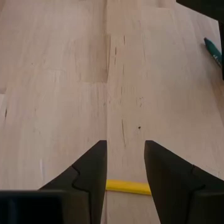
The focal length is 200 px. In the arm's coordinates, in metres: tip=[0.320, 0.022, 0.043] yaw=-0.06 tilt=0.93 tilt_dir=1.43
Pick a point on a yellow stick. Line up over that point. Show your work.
Yellow stick: at (126, 185)
Spot straight below the gripper: (116, 176)
Gap right in the image ≈ 0.007 m
Gap up in the image ≈ -0.008 m
Image right, in the arm's axes = (cos(yaw), sin(yaw)) = (cos(-0.06), sin(-0.06)) = (0.998, -0.060)
Image up, in the arm's axes = (-sin(yaw), cos(yaw)) = (0.060, 0.998)
Move = gap right × image right + gap up × image up = 0.007 × (0.998, -0.060) + (-0.008) × (0.060, 0.998) = (0.007, -0.008) m
New position = tip + move = (0.320, 0.022) + (0.007, -0.008) = (0.327, 0.014) m
Distance to move = √(0.007² + (-0.008)²) = 0.011 m
Lined up to begin with (within 0.02 m)? 0.011 < 0.02, so yes
